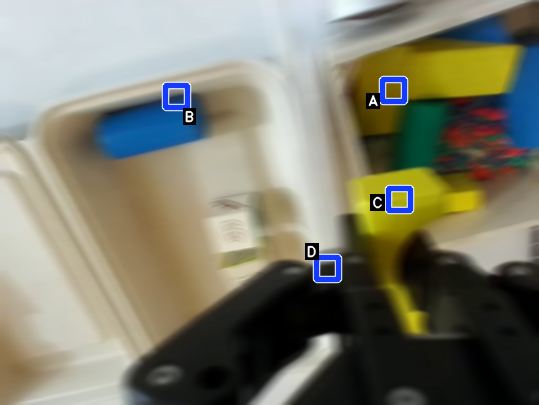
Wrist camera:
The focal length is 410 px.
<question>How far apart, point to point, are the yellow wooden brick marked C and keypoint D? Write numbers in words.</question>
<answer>thirty-seven millimetres</answer>
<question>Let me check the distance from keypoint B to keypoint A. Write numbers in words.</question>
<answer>one hundred thirty-three millimetres</answer>
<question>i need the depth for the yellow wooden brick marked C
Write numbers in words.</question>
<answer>one hundred forty-two millimetres</answer>
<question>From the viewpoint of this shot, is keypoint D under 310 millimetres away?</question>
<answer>yes</answer>
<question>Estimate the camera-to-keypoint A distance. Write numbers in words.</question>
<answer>two hundred thirty-eight millimetres</answer>
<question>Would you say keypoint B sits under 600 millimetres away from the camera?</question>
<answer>yes</answer>
